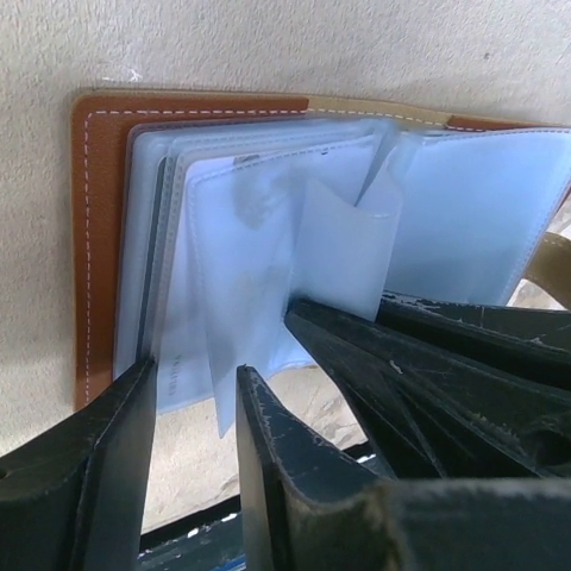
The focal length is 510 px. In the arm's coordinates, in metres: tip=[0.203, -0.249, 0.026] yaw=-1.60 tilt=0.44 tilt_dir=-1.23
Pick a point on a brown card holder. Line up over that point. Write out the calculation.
Brown card holder: at (565, 270)
Where the gripper would land: (183, 353)
Gap right in the image ≈ 0.150 m
Gap up in the image ≈ -0.003 m
Image right, in the arm's axes = (cos(yaw), sin(yaw)) = (cos(-1.60), sin(-1.60)) = (-0.029, -1.000)
Image up, in the arm's axes = (-sin(yaw), cos(yaw)) = (1.000, -0.029)
Move = gap right × image right + gap up × image up = 0.150 × (-0.029, -1.000) + (-0.003) × (1.000, -0.029) = (-0.007, -0.150) m
New position = tip + move = (0.203, -0.249) + (-0.007, -0.150) = (0.196, -0.399) m
Length of the move = √((-0.007)² + (-0.150)²) = 0.150 m
Lined up before moving (within 0.02 m)? 0.150 ≥ 0.02, so no
